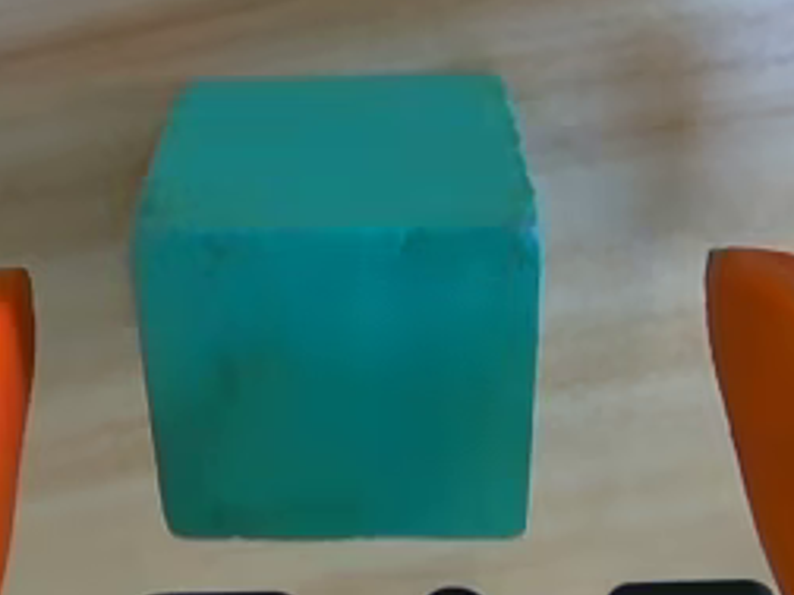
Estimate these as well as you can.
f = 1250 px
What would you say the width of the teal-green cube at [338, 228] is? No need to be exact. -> 0.04 meters
